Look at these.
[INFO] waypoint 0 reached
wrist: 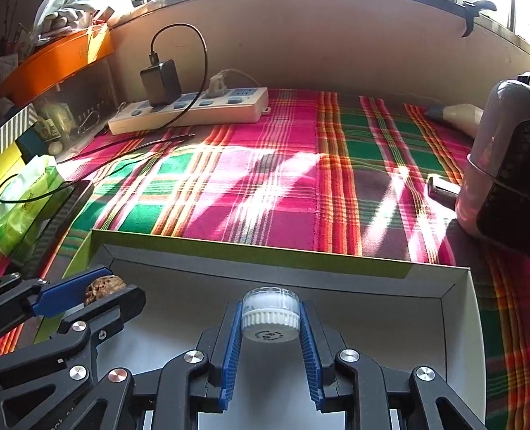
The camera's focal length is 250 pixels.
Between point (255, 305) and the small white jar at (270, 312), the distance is 0.8 centimetres.
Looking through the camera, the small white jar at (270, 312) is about 10.1 centimetres away.
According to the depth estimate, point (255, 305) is 10.5 centimetres from the camera.
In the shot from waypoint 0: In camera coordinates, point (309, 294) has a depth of 14.0 centimetres.
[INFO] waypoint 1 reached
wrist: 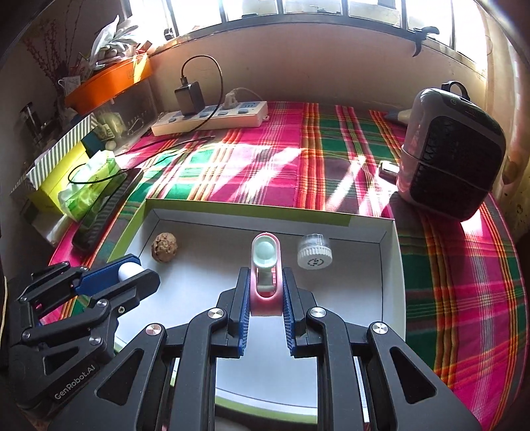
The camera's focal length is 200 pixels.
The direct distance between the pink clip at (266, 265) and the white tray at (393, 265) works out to 9.8 centimetres.
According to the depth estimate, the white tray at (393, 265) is 12.8 centimetres from the camera.
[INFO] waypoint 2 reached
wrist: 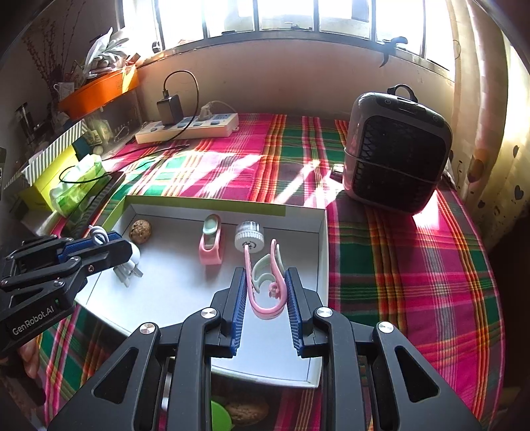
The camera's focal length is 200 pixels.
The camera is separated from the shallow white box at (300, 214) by 18.9 centimetres.
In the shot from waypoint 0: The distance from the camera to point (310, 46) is 36.0 centimetres.
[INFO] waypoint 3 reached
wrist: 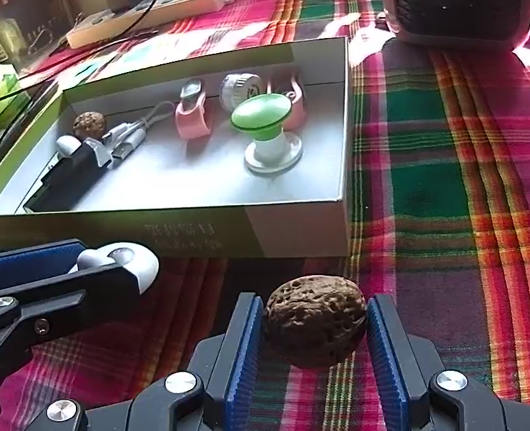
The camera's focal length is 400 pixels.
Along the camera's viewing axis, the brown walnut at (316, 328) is 10.8 centimetres out.
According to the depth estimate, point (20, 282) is 14.4 centimetres from the camera.
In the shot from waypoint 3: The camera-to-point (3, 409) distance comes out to 15.8 centimetres.
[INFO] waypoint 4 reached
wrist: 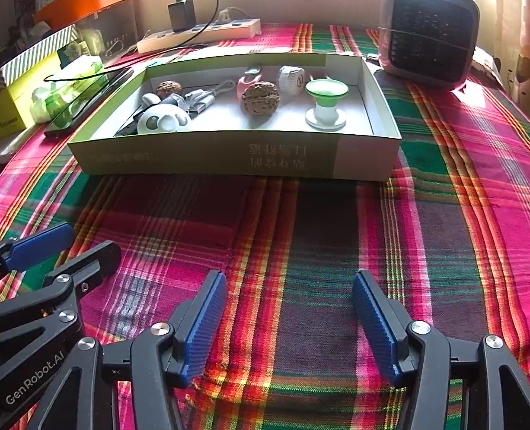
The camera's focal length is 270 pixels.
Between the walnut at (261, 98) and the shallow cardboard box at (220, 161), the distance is 7.2 centimetres.
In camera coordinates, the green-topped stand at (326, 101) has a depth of 18.1 centimetres.
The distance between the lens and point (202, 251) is 14.2 centimetres.
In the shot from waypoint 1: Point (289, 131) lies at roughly 30.9 centimetres from the camera.
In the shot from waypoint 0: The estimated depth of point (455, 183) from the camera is 20.8 centimetres.
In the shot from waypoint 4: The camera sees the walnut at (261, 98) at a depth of 19.6 centimetres.
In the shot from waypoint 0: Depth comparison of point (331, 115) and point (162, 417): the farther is point (331, 115).
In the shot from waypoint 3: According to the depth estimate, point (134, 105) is 30.5 centimetres from the camera.
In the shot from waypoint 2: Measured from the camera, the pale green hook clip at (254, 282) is 12.2 centimetres away.
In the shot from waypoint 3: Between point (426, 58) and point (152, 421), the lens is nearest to point (152, 421).
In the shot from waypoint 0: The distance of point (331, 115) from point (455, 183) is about 17.8 centimetres.
